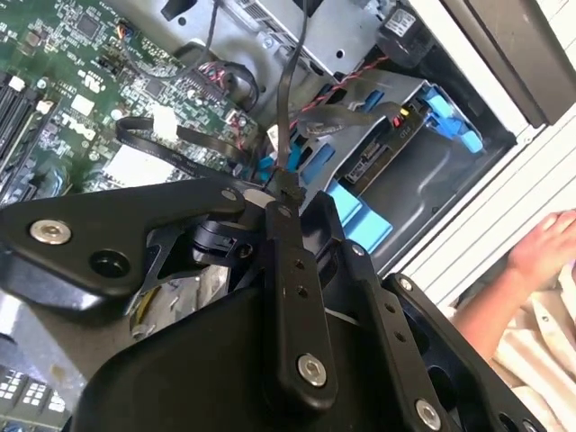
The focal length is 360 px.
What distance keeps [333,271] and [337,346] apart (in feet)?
0.117

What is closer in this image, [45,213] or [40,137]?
[45,213]

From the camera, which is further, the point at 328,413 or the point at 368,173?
the point at 368,173

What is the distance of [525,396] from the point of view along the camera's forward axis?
2.106 feet

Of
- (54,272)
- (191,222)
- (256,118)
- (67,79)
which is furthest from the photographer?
(256,118)

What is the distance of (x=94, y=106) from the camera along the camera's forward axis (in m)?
0.280

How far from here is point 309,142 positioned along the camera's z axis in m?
0.262

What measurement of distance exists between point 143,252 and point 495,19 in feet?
0.613

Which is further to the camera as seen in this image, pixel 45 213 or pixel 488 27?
pixel 488 27

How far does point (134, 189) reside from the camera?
9.0cm

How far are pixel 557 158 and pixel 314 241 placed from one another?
0.441 metres

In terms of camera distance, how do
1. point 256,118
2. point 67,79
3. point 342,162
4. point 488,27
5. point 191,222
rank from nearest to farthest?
point 191,222 → point 488,27 → point 342,162 → point 67,79 → point 256,118

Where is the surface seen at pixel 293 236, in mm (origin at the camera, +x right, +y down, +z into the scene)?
(2, 6, 107)

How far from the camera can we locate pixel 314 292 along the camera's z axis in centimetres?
8.4

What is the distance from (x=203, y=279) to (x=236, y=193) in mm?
189

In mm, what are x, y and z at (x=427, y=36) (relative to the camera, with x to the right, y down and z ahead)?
(75, -96, 189)

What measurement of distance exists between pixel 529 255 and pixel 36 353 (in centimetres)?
75.5

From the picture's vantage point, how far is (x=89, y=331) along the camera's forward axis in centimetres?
6.4

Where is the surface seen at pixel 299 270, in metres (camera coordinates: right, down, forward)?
(0.003, 0.014, 0.090)

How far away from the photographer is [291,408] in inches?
2.34

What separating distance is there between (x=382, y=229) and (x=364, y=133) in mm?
62

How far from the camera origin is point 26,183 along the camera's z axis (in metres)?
0.290

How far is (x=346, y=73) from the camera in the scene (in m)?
0.233
